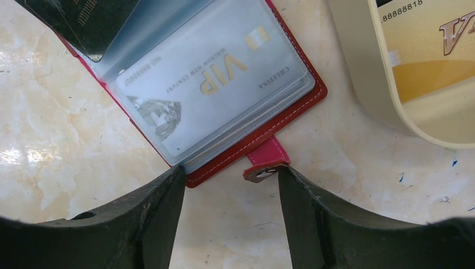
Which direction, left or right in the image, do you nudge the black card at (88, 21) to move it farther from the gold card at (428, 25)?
left
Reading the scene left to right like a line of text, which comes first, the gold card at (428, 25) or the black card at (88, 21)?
the black card
